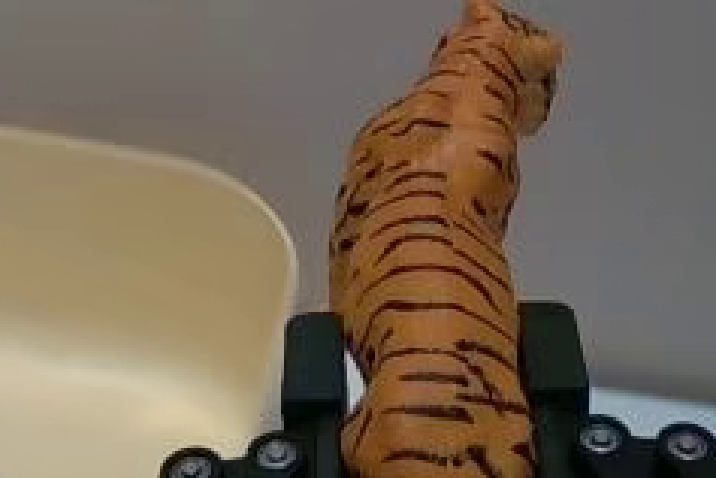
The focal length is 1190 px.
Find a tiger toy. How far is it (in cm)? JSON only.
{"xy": [442, 249], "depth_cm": 16.5}
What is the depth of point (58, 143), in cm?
36.3
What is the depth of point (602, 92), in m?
0.369
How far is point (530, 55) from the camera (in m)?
0.191
